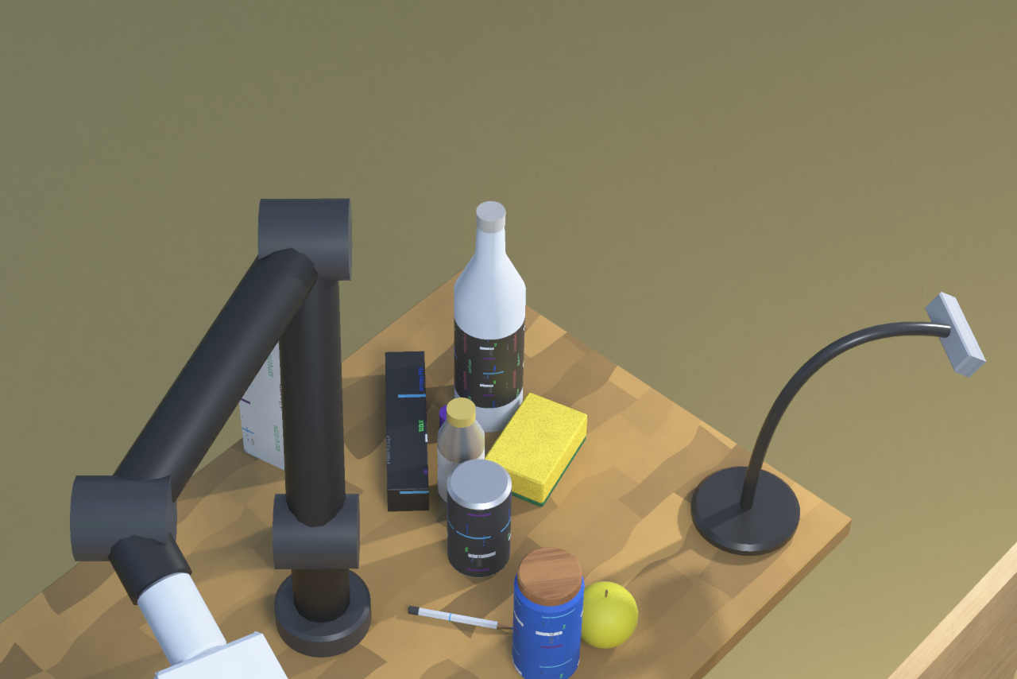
- How far from the camera would you say the sponge at (539, 447) is? No need to be exact. Tell me briefly.
- Estimated at 2.4 metres.
- how far away is the bottle at (489, 325) from the camera in this shot
No need to be exact. Tell me briefly.
- Depth: 2.3 metres.
- need distance the jar at (547, 614) to the surface at (886, 373)
No need to be exact. Tell me briefly.
- Around 1.5 metres.
- Along the viewing direction, how far away is the jar at (547, 614)? No need to be exact. Tell me briefly.
- Roughly 2.2 metres.
- Compute the depth of the box at (406, 432) in camera coordinates. No need to be exact. Tell me briefly.
- The camera is 2.4 metres from the box at (406, 432).
- Estimate depth: the surface at (886, 373). No need to be exact. Tell me briefly.
- The camera is 3.5 metres from the surface at (886, 373).
- I'd like to know the distance between the surface at (493, 541) and the bottle at (489, 325). No need to be exact. Tell me briefly.
- Looks like 0.2 metres.
- Can you tell me which is farther away, the surface at (688, 108) or the surface at (543, 433)? Tell me briefly.
- It's the surface at (688, 108).
